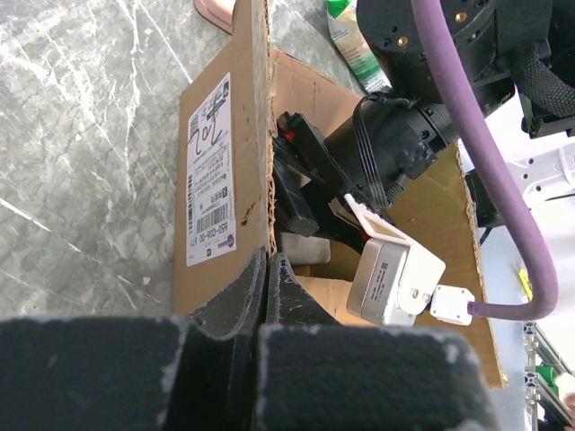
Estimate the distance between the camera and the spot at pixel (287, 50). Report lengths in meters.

0.461

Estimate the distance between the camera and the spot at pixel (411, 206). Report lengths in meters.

0.325

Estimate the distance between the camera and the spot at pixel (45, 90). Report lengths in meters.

0.260

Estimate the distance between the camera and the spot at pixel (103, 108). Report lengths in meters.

0.286

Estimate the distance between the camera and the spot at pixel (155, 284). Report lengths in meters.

0.283

